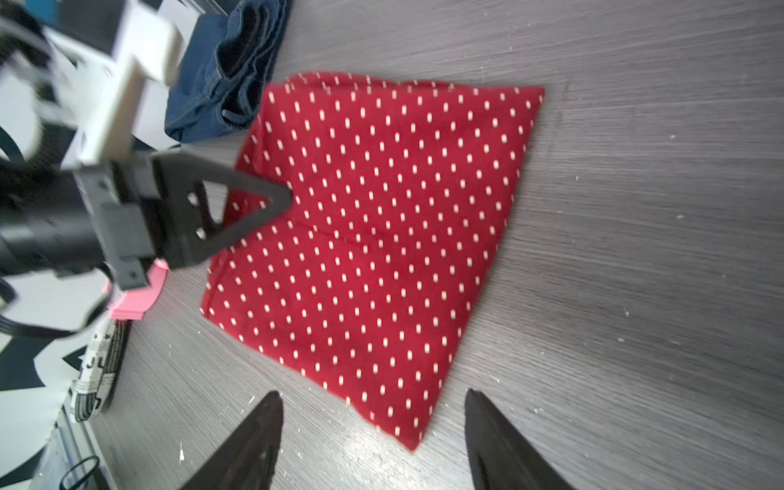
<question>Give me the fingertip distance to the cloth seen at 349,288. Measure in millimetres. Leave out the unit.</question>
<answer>120</answer>
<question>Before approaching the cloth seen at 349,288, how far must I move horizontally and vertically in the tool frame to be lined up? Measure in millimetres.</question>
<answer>left: 18, then down: 34</answer>
